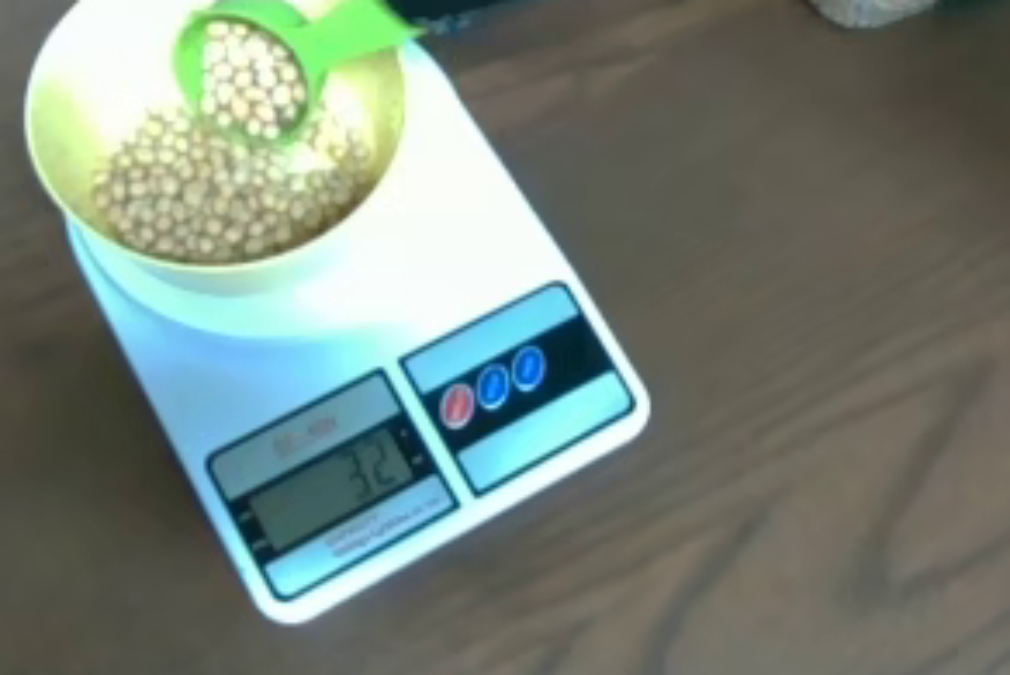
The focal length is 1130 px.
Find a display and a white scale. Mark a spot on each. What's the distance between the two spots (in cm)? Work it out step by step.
Display: at (357, 475), depth ≈ 37.5 cm
White scale: at (382, 403), depth ≈ 38.3 cm
Offset in the image plane ≈ 2.5 cm
Depth offset = 38.3 - 37.5 = 0.8 cm
Straight-line distance = sqrt(offset in the image plane^2 + depth offset^2) = sqrt(2.5^2 + 0.8^2) = 2.6 cm
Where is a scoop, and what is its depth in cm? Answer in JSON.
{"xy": [357, 29], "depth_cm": 36.0}
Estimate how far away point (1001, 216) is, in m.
0.462
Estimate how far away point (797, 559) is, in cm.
39.8
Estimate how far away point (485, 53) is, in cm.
46.7
